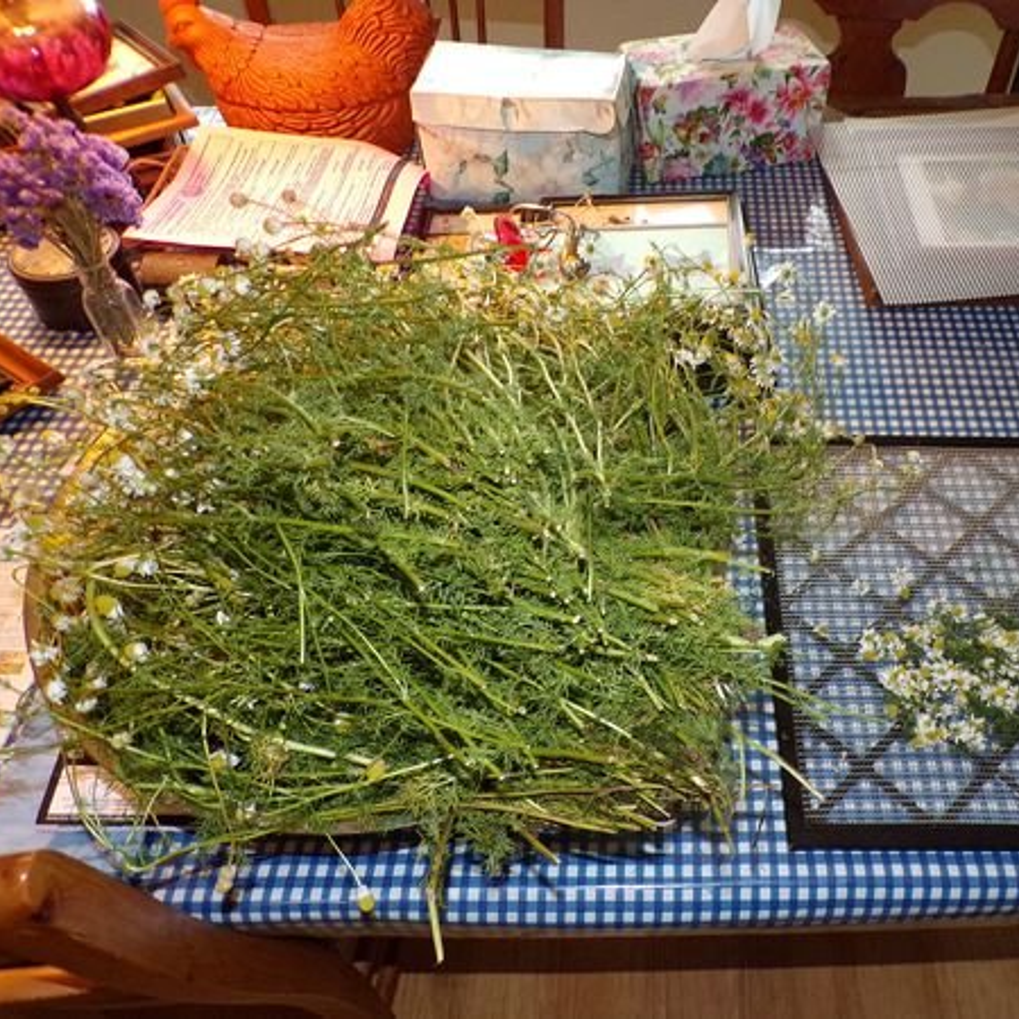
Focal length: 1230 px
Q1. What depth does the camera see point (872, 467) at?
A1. 37.4 inches

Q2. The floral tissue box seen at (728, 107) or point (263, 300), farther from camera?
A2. the floral tissue box seen at (728, 107)

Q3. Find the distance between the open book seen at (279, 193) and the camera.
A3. 43.0 inches

